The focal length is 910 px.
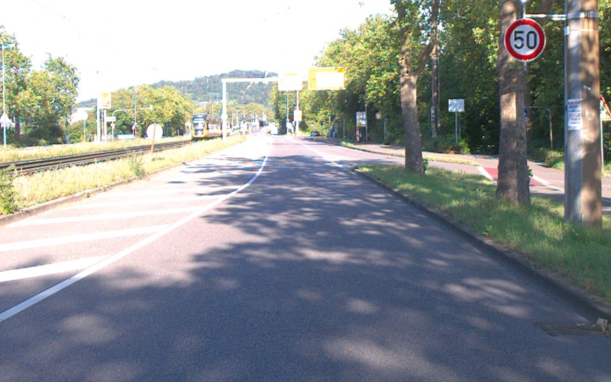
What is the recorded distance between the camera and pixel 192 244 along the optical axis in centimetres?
1243

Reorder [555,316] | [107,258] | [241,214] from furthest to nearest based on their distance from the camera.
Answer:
[241,214], [107,258], [555,316]

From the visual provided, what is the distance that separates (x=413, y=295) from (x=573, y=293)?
147cm

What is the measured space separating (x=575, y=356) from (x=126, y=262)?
586cm

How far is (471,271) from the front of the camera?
10297 mm

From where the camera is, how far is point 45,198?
57.4 ft

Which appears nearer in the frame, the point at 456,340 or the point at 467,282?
the point at 456,340

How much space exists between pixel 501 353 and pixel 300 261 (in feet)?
15.4

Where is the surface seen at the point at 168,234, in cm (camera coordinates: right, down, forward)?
(-205, 61, 1372)

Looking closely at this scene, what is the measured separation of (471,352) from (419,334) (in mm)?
632

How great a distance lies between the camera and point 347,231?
567 inches

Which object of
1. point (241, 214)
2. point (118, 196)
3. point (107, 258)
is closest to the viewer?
point (107, 258)

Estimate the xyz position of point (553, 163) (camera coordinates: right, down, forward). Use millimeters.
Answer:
(11993, -1293, 43867)

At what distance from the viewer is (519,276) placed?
1002 cm

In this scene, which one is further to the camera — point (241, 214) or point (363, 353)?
point (241, 214)

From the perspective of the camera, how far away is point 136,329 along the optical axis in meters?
7.13

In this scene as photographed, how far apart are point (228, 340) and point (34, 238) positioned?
7016mm

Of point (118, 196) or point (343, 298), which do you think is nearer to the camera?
point (343, 298)

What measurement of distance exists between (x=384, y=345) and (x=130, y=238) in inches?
279

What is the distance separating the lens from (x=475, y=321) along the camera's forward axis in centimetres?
753

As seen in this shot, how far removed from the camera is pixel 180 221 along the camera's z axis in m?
15.6

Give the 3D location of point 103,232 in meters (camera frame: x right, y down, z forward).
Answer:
(-3.04, 0.60, 13.75)

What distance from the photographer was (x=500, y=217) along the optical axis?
44.7 ft
